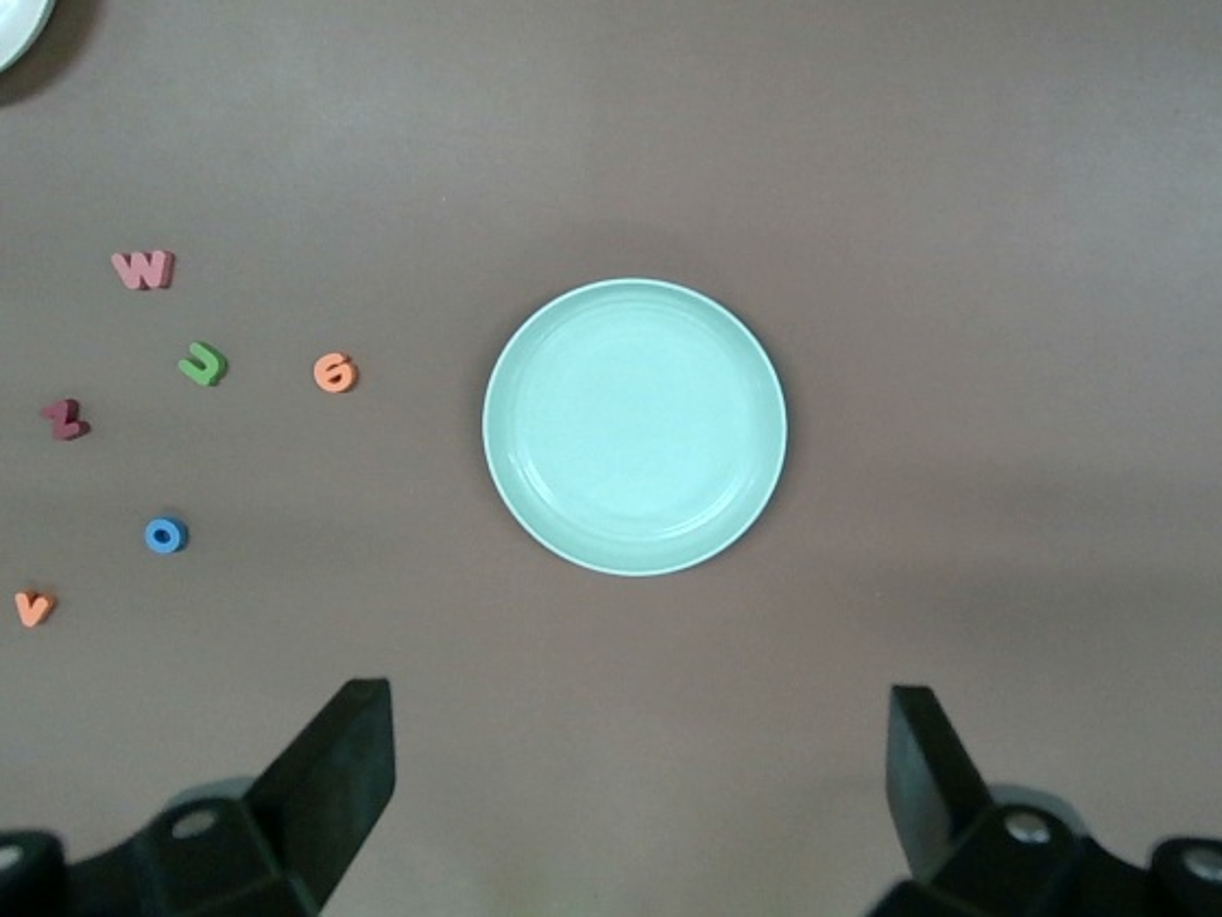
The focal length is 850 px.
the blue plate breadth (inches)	7.8
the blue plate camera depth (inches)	22.4
